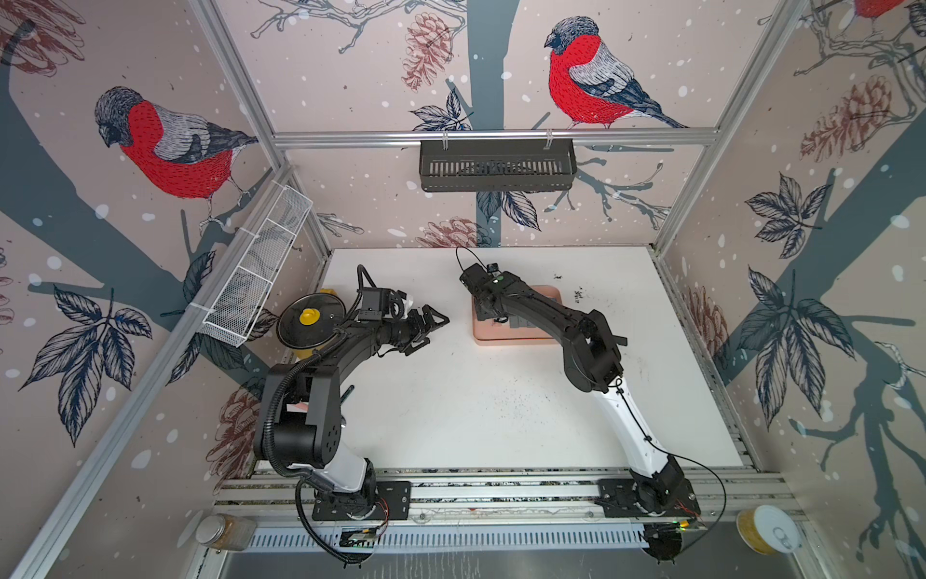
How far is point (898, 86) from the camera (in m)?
0.52
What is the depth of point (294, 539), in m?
0.71
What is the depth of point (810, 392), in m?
0.69
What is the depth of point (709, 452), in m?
0.83
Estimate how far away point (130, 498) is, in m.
0.58
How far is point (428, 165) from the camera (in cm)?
95.5
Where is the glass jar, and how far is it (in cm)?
(230, 531), 65.4 cm
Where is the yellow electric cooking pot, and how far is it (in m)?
(307, 322), 0.884 m
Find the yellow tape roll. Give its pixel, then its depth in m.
(765, 530), 0.670 m
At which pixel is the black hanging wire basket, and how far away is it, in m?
(459, 168), 1.076 m
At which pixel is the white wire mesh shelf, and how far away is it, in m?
(234, 314), 0.801 m
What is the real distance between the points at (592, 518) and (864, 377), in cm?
54.5
